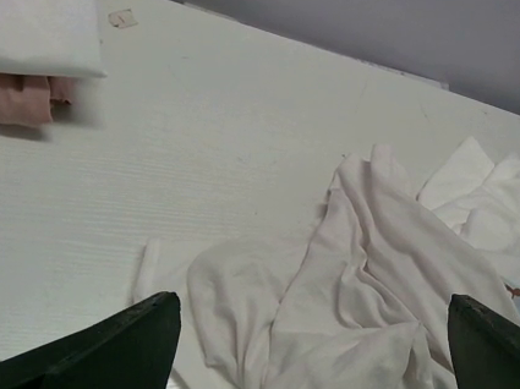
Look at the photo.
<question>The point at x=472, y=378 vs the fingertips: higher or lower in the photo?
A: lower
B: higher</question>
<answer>A: lower</answer>
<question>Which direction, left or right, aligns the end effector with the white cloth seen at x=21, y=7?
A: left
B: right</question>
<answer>A: left</answer>
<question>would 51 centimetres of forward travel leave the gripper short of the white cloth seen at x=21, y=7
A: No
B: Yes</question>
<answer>A: No</answer>
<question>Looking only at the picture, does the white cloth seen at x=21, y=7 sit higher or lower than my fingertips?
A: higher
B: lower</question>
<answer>A: higher</answer>
